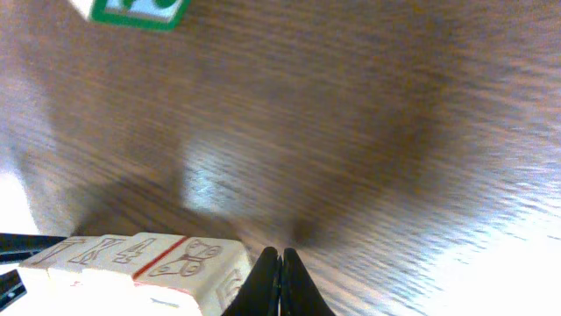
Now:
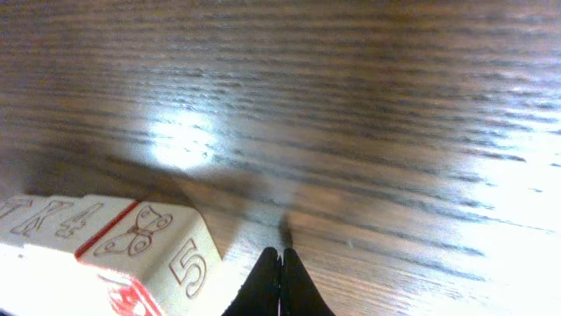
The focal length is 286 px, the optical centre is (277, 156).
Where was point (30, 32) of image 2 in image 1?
[124, 117]
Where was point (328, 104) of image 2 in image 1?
[316, 241]
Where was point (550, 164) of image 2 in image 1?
out of view
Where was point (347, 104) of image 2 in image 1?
[328, 245]
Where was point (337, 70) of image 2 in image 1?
[327, 224]
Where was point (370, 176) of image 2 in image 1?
[332, 293]
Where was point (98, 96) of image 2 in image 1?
[154, 172]
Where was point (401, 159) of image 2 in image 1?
[354, 289]
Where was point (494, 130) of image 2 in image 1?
[411, 292]
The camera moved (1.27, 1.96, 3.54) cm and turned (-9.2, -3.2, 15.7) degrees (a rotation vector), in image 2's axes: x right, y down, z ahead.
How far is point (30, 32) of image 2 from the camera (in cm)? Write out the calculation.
Match in image 1: (124, 117)
Lens distortion: small
Corrected for the turn = (124, 117) rotated by (9.2, 3.2, -15.7) degrees = (130, 112)
Shift in x = 130 - 30 = 100 px
Pixels from centre = 130 - 277 = -147 px
Depth = (focal length * move right - pixels from centre * move ahead) / shift = (286 * 1.27 - (-147) * 3.54) / 100 = (363.22 - (-520.38)) / 100 = 883.6 / 100 = 8.8 cm
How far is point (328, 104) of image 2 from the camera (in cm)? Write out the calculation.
Match in image 1: (316, 241)
Lens distortion: small
Corrected for the turn = (316, 241) rotated by (9.2, 3.2, -15.7) degrees = (346, 179)
Shift in y = 179 - 104 = 75 px
Pixels from centre = 179 - 156 = 23 px
Depth = (focal length * move down - pixels from centre * move ahead) / shift = (286 * 1.96 - 23 * 3.54) / 75 = (560.56 - 81.42) / 75 = 479.14 / 75 = 6.4 cm
